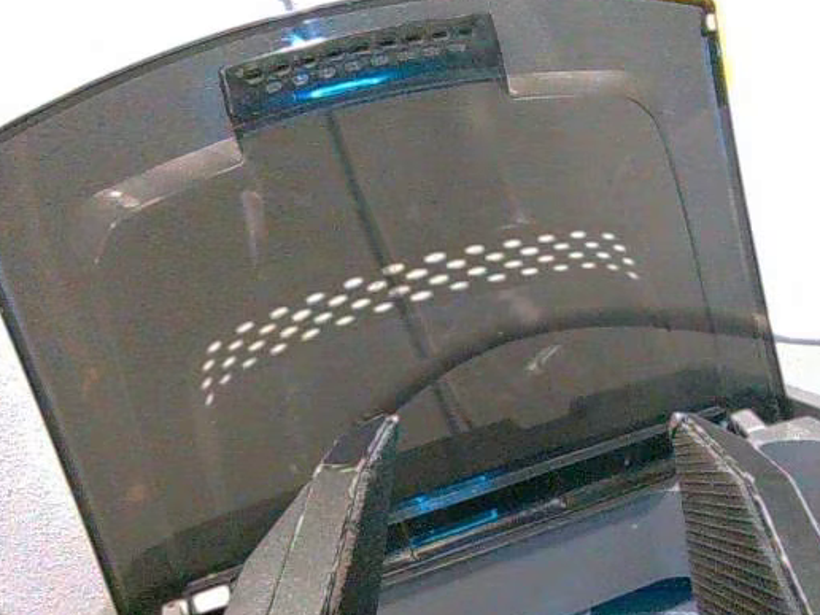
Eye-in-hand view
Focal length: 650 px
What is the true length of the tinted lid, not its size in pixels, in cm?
About 43.5 centimeters
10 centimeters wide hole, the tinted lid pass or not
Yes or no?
No
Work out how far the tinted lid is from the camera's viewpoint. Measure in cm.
About 37.4 centimeters
